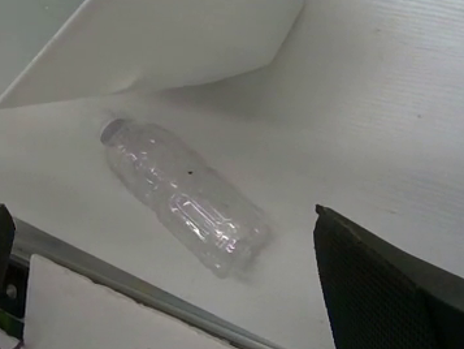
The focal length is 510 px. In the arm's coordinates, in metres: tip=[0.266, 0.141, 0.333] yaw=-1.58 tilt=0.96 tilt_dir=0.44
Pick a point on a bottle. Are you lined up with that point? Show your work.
Bottle: at (202, 209)
Going straight down, the gripper lands at: (381, 161)
Offset right in the picture ~ -0.148 m
Offset up in the picture ~ -0.047 m
Picture right, in the arm's axes = (cos(yaw), sin(yaw)) = (cos(-1.58), sin(-1.58)) = (-0.009, -1.000)
Picture up, in the arm's axes = (-sin(yaw), cos(yaw)) = (1.000, -0.009)
Move = offset right * picture right + offset up * picture up = -0.148 * (-0.009, -1.000) + (-0.047) * (1.000, -0.009) = (-0.046, 0.148) m
New position = tip + move = (0.266, 0.141) + (-0.046, 0.148) = (0.220, 0.289) m
Length of the move = sqrt((-0.046)**2 + 0.148**2) = 0.155 m
Lined up (within 0.02 m)? 0.155 >= 0.02, so no
